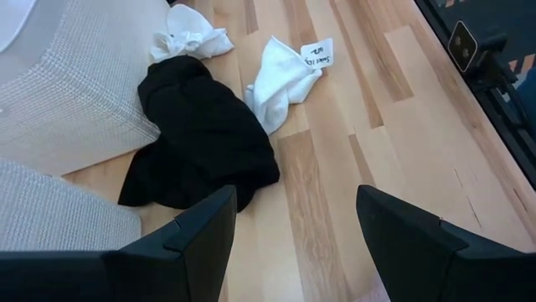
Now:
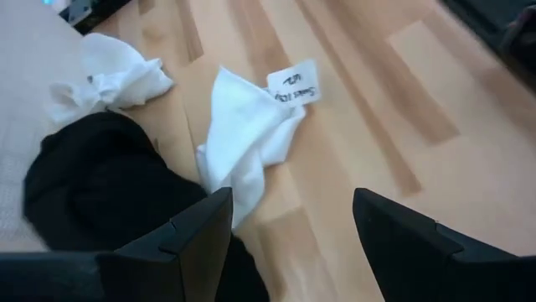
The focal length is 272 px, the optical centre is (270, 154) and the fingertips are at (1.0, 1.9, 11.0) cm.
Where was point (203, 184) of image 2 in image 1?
[248, 107]
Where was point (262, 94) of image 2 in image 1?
[296, 56]
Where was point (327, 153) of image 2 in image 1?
[331, 99]
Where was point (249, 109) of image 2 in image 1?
[286, 64]
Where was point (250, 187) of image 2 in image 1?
[278, 113]
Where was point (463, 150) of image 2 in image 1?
[413, 105]
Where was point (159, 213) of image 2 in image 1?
[221, 116]
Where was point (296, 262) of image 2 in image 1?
[299, 160]
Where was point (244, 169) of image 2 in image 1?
[276, 101]
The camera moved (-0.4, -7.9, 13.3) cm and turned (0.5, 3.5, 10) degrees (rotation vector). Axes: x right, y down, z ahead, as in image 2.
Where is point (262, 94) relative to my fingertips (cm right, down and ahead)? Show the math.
Match in image 1: (296, 56)
Lens distortion: small
With the camera's turn undone = (296, 56) rotated by (-0.5, -3.5, -10) degrees = (262, 57)
Disparity in y = 57 - 94 = -37 px
Pixels from centre = 57 - 154 = -97 px
Depth = (focal length * move down - pixels from centre * move ahead) / disparity = (272 * (-7.9) - (-97) * 13.3) / (-37) = (-2148.8 - (-1290.1)) / (-37) = -858.7 / (-37) = 23.2 cm
Right of the camera = (x - centre x) * depth / focal length = (262 - 270) * 23.2 / 272 = -0.7 cm
Down from the camera = (y - centre y) * depth / focal length = (94 - 154) * 23.2 / 272 = -5.1 cm
Offset = (right, down, depth) - fingertips = (-0.7, -5.1, 23.2) - (1.0, 1.9, 11.0) = (-1.7, -7.0, 12.2) cm
Would the fingertips close on that exact spot? no
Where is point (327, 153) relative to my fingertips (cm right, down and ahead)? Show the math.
Match in image 1: (331, 99)
Lens distortion: small
With the camera's turn undone = (331, 99) rotated by (-0.5, -3.5, -10) degrees = (304, 94)
Disparity in y = 94 - 153 = -59 px
Pixels from centre = 94 - 154 = -60 px
Depth = (focal length * move down - pixels from centre * move ahead) / disparity = (272 * (-7.9) - (-60) * 13.3) / (-59) = (-2148.8 - (-798)) / (-59) = -1350.8 / (-59) = 22.9 cm
Right of the camera = (x - centre x) * depth / focal length = (327 - 270) * 22.9 / 272 = 4.8 cm
Down from the camera = (y - centre y) * depth / focal length = (153 - 154) * 22.9 / 272 = -0.1 cm
Offset = (right, down, depth) - fingertips = (4.8, -0.1, 22.9) - (1.0, 1.9, 11.0) = (3.8, -2.0, 11.9) cm
Would the fingertips close on that exact spot? no
